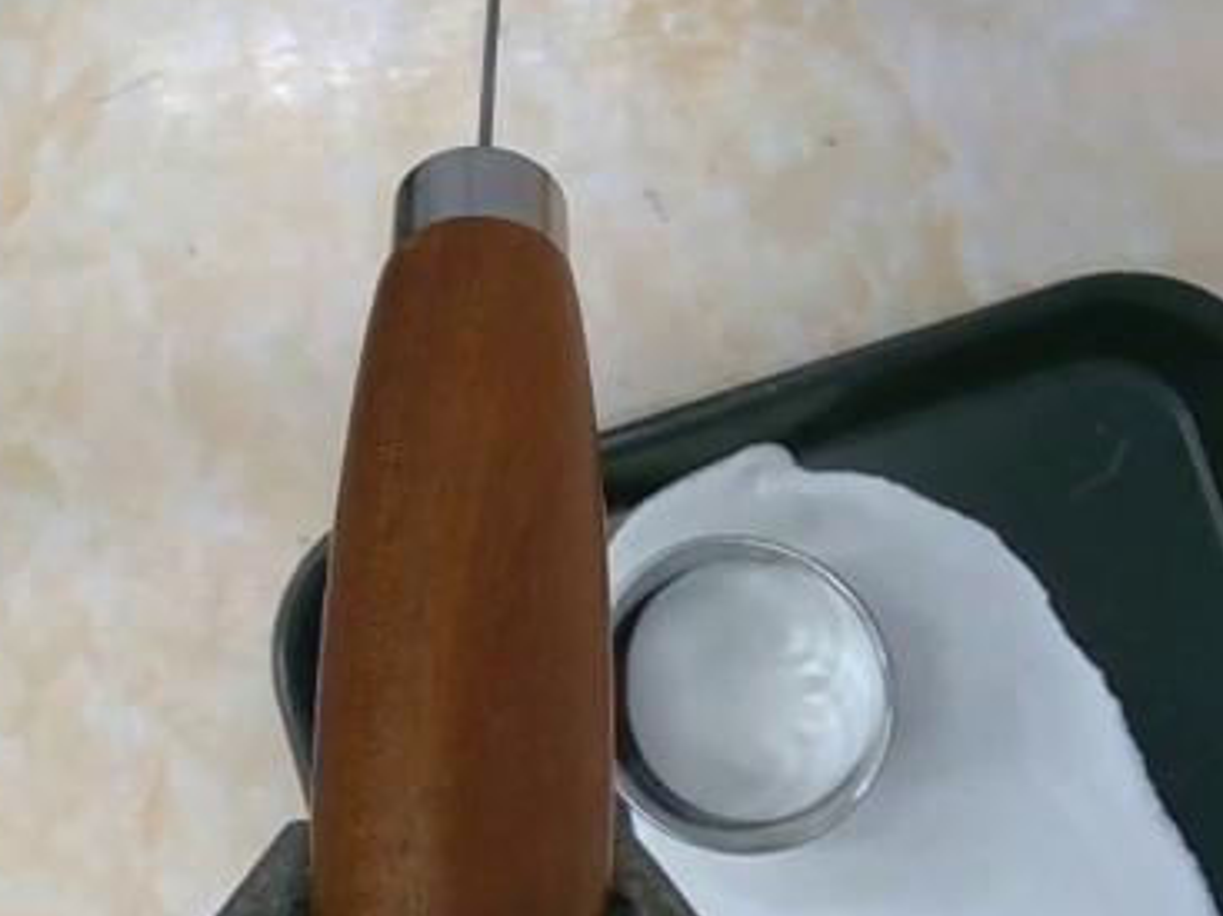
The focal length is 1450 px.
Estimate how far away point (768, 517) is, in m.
0.352
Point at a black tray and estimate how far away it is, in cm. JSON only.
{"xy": [1084, 418], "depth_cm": 34.2}
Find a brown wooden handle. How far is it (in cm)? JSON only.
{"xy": [464, 727], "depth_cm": 11.2}
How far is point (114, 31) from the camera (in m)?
0.387
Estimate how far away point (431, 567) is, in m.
0.119
